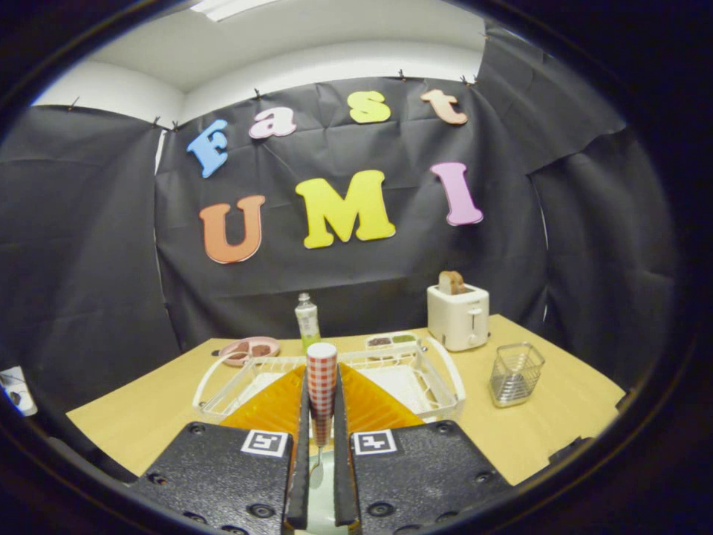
The camera is separated from the toaster at <457, 316> by 55.6 cm.
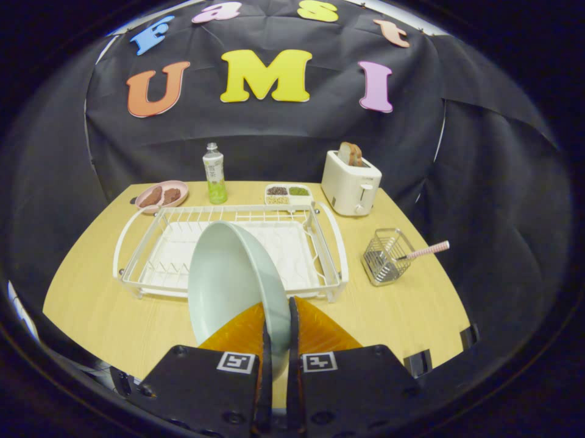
The camera is separated from point <166, 341> by 21.9 cm.
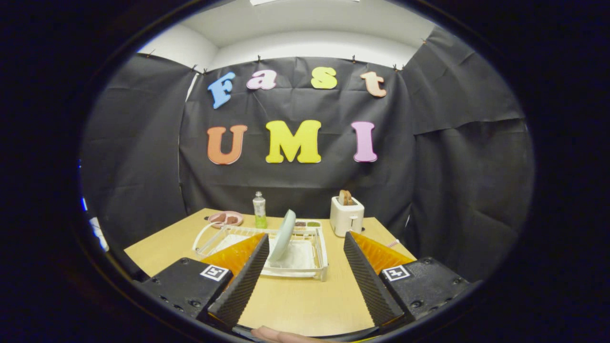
The camera is separated from the dish rack at <311, 259> by 45.3 cm.
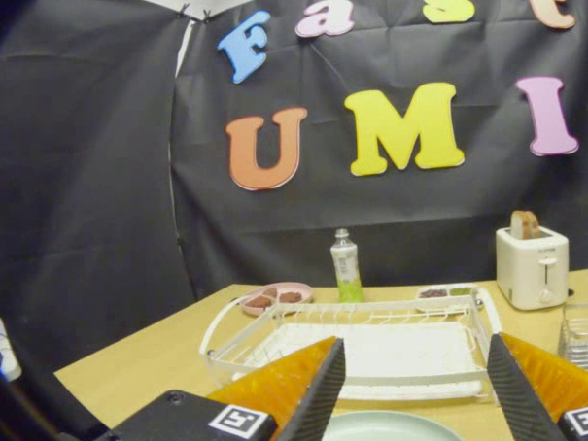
The camera is separated from the green bottle at <346, 267> by 70.7 cm.
